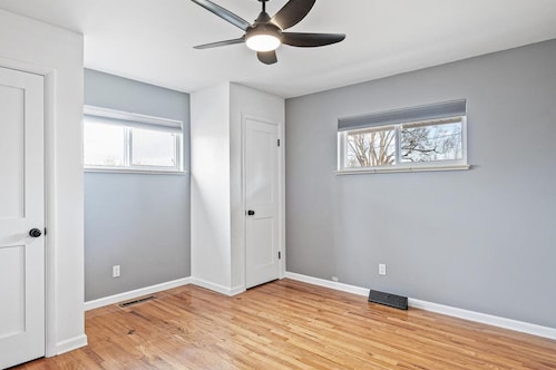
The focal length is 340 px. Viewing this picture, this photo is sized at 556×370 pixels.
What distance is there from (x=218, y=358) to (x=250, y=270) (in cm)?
173

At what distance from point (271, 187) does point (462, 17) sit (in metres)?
2.76

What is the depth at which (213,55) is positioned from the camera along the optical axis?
10.2 ft

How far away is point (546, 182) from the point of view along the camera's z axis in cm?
298

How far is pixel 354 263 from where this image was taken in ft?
13.4

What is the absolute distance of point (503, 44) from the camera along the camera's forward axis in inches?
119

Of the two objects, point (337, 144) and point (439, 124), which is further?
point (337, 144)

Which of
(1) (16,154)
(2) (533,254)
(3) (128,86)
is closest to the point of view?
(1) (16,154)

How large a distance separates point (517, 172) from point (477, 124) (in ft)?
1.78

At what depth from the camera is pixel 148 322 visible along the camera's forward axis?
3115 millimetres

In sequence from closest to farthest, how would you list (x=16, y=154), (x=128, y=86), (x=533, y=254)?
(x=16, y=154), (x=533, y=254), (x=128, y=86)

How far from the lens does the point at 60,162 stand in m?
2.48

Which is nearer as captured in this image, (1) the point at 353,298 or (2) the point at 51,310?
(2) the point at 51,310

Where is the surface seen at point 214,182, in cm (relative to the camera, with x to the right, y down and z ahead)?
(-78, -4, 410)

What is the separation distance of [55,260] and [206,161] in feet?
6.84

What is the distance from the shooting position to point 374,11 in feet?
7.89

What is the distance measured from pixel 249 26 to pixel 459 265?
9.56 feet

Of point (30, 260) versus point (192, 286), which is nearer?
point (30, 260)

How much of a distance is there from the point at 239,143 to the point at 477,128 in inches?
96.5

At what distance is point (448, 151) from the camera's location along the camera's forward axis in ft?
11.5

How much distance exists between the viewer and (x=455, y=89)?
134 inches

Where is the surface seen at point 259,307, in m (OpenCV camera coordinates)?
(-0.21, 1.28, 3.60)

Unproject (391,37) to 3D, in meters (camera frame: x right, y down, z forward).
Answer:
(0.91, -1.20, 2.82)
